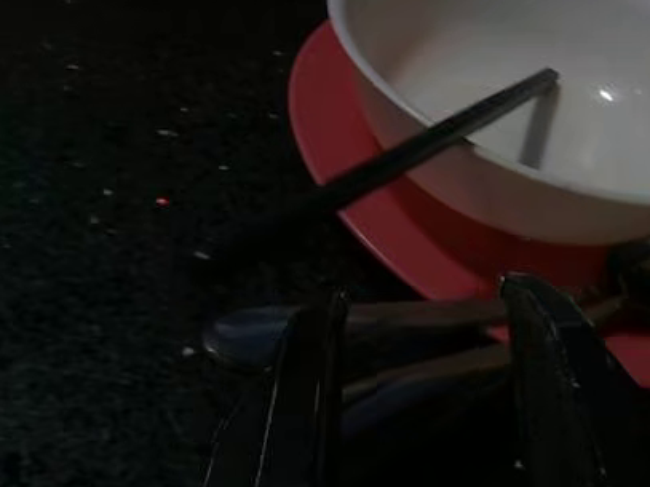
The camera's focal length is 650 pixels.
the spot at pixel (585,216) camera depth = 17 centimeters.
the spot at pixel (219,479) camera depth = 7 centimeters.
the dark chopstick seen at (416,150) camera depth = 15 centimeters.
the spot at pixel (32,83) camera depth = 22 centimeters.
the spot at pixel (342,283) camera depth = 18 centimeters.
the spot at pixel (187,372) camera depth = 16 centimeters.
